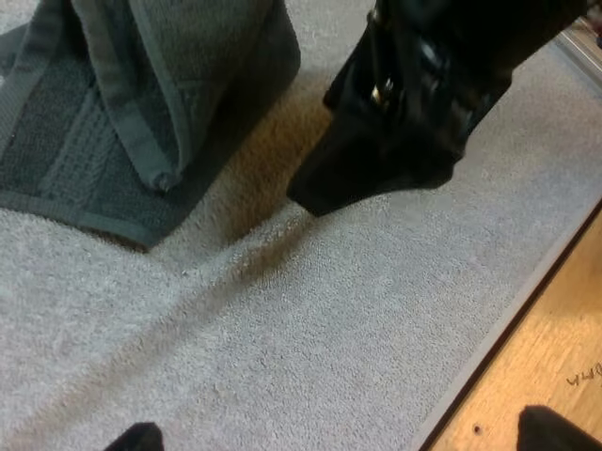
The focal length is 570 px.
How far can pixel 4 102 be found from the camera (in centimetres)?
31.3

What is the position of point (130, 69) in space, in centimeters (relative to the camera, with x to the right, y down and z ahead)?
(-10.0, -9.1, 31.7)

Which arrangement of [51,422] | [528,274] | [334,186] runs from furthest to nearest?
[528,274], [51,422], [334,186]

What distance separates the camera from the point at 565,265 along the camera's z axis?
402 millimetres

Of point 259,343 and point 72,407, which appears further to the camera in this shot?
point 259,343

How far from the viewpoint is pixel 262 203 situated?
1.121 feet

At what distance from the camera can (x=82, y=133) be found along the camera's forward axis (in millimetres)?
319

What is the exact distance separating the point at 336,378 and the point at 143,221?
0.444ft

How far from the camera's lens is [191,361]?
292 millimetres

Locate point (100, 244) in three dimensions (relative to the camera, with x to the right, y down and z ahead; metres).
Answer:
(-0.112, 0.005, 0.302)

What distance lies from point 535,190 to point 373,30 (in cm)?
25.2

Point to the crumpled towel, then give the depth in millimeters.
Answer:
[113, 123], 320 millimeters

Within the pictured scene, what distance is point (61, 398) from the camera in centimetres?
26.7

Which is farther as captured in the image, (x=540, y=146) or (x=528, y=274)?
(x=540, y=146)

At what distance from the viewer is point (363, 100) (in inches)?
8.26

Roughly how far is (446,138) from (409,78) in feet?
0.080

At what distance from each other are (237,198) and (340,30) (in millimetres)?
166

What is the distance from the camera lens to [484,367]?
34.8 centimetres
